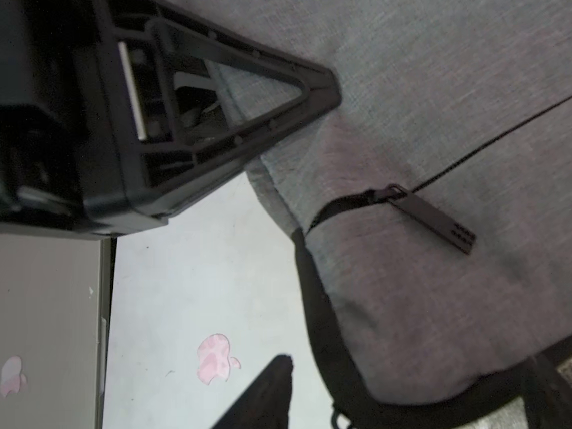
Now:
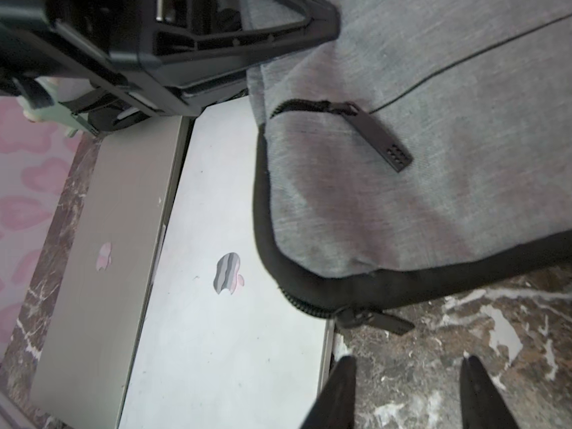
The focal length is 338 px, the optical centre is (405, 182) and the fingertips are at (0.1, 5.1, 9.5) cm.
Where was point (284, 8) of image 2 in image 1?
[274, 81]
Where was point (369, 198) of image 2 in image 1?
[443, 292]
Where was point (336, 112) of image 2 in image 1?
[383, 200]
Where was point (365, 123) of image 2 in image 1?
[417, 206]
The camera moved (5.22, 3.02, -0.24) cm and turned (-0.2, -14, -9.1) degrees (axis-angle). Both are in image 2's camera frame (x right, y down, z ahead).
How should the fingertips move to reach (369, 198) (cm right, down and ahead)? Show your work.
In image 1: (443, 292)
Lens distortion: small
With the camera's turn undone = (443, 292) rotated by (0.2, 14, 9.1) degrees = (511, 308)
Shift in x = 511 − 369 = 142 px
Pixels from centre = 511 − 405 = 106 px
Depth = (focal length × move right − pixels from centre × move ahead) / shift = (338 × 5.22 − 106 × (-0.24)) / 142 = (1764.36 − (-25.44)) / 142 = 1789.8 / 142 = 12.6 cm
Right of the camera = (x − centre x) × depth / focal length = (369 − 405) × 12.6 / 338 = -1.3 cm
Down from the camera = (y − centre y) × depth / focal length = (198 − 182) × 12.6 / 338 = 0.6 cm
From the fingertips = (right, down, depth) − fingertips = (-1.3, 0.6, 12.6) − (0.1, 5.1, 9.5) = (-1.4, -4.5, 3.1) cm
Between the fingers? no
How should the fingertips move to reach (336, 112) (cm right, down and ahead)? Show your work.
In image 1: (383, 200)
Lens distortion: small
With the camera's turn undone = (383, 200) rotated by (0.2, 14, 9.1) degrees = (463, 202)
Shift in x = 463 − 336 = 127 px
Pixels from centre = 463 − 405 = 58 px
Depth = (focal length × move right − pixels from centre × move ahead) / shift = (338 × 5.22 − 58 × (-0.24)) / 127 = (1764.36 − (-13.92)) / 127 = 1778.28 / 127 = 14.0 cm
Right of the camera ≈ -2.8 cm
Down from the camera ≈ -2.7 cm
From the fingertips = (right, down, depth) − fingertips = (-2.8, -2.7, 14.0) − (0.1, 5.1, 9.5) = (-2.9, -7.8, 4.5) cm
Between the fingers? no
